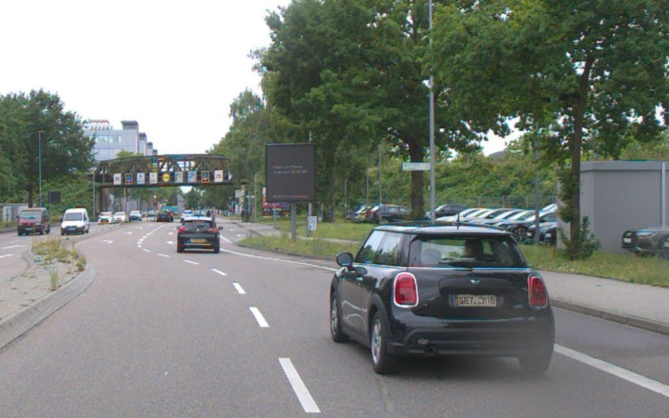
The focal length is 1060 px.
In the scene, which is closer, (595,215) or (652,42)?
(652,42)

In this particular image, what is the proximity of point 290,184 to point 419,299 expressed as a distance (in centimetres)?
4204

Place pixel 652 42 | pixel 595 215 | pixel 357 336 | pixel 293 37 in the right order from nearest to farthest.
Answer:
pixel 357 336 < pixel 652 42 < pixel 595 215 < pixel 293 37

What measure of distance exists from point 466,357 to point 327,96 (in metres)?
34.3

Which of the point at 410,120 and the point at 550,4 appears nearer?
the point at 550,4

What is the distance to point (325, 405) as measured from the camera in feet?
27.7

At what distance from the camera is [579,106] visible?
2866 cm

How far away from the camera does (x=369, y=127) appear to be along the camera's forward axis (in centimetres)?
4277

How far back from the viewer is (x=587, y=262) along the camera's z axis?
2621cm

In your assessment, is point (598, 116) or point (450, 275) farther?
point (598, 116)

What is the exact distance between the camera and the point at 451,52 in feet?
89.7

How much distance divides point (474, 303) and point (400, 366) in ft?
3.03

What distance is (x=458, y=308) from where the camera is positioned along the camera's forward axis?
944 cm

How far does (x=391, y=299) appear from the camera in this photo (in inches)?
384

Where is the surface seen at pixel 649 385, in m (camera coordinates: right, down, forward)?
(2.82, 1.51, 9.84)

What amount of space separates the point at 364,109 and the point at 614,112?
17.1 metres

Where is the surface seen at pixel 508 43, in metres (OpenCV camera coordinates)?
(4.24, -3.85, 26.41)

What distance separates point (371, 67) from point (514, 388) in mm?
35531

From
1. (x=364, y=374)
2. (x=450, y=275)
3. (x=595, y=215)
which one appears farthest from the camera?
(x=595, y=215)

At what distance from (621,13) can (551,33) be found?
1972 mm

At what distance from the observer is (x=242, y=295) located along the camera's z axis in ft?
63.0

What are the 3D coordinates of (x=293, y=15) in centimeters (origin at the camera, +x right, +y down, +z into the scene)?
(-173, -776, 4471)

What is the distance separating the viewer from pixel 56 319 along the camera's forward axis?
47.3 feet
